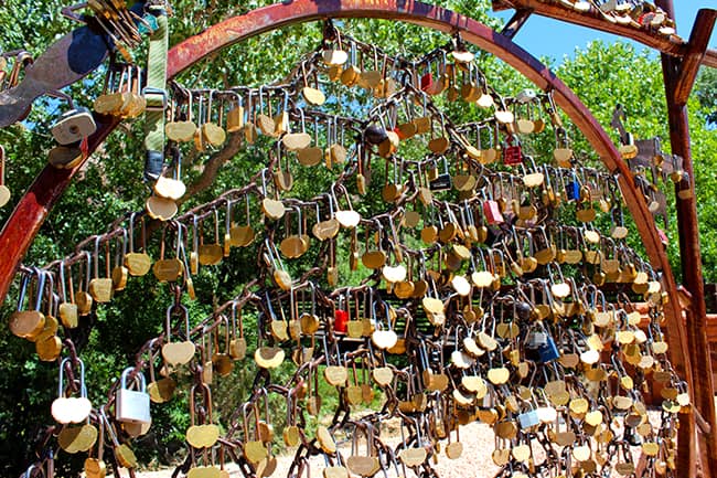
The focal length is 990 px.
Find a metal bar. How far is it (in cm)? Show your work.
Location: (694, 55)
Endpoints: (677, 104), (709, 9)
Size in pixels = √((709 - 677)² + (104 - 9)²) = 100 px
Physical size ≈ 22.5 cm
Distance = focal length × physical size / size in pixels = 990 × 22.5 / 100 = 222.8 cm
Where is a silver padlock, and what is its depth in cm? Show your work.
Location: (132, 400)
Endpoints: (130, 367), (134, 422)
Size in pixels = √((134 - 130)² + (422 - 367)²) = 55 px
Physical size ≈ 6.8 cm
Distance = focal length × physical size / size in pixels = 990 × 6.8 / 55 = 122.4 cm
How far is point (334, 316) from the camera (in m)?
1.477
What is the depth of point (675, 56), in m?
2.260
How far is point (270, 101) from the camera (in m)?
1.412
